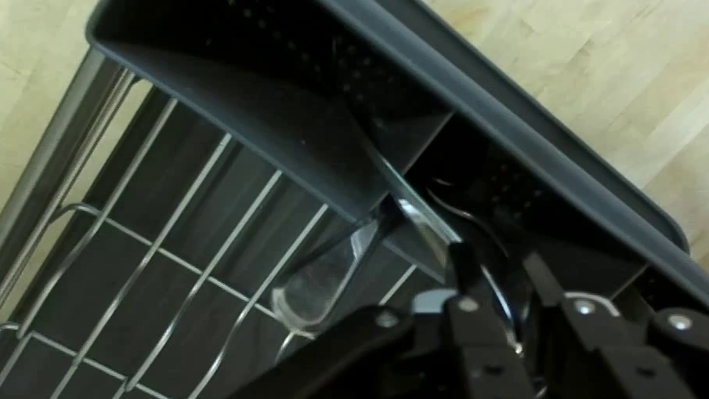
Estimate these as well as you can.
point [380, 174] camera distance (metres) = 0.208
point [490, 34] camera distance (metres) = 0.327
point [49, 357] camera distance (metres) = 0.349
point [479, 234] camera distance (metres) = 0.242
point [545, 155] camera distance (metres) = 0.200
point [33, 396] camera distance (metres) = 0.362
